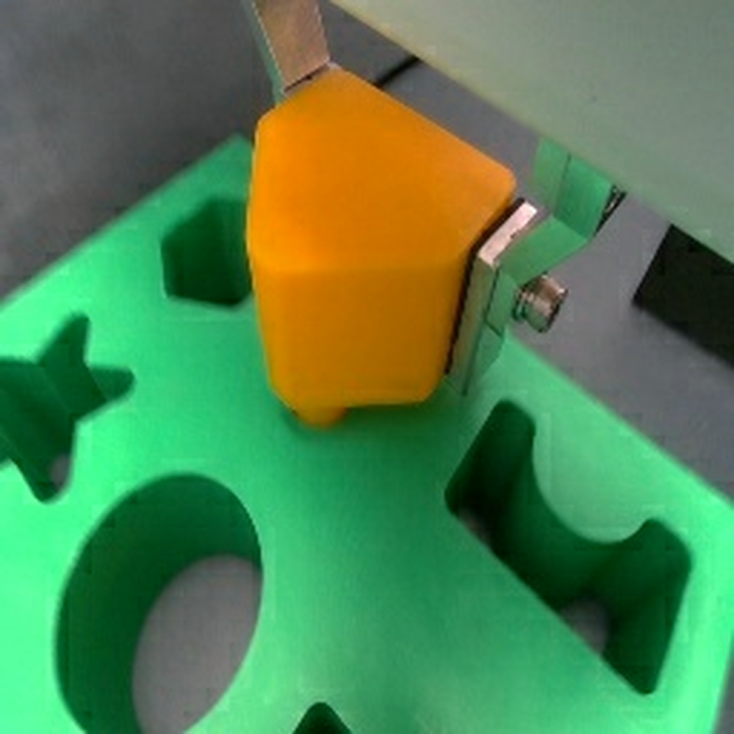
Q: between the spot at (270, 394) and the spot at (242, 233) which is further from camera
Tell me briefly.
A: The spot at (242, 233) is more distant.
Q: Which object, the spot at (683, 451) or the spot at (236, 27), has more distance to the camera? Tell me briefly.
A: The more distant is the spot at (236, 27).
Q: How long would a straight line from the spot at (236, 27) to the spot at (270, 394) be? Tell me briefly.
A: Around 210 millimeters.
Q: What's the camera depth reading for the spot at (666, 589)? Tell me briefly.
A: Depth: 132 millimeters.
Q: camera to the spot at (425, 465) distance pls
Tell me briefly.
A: About 135 millimeters.
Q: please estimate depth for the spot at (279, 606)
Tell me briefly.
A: It's about 116 millimeters away.
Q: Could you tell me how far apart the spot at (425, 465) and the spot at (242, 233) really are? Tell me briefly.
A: About 123 millimeters apart.
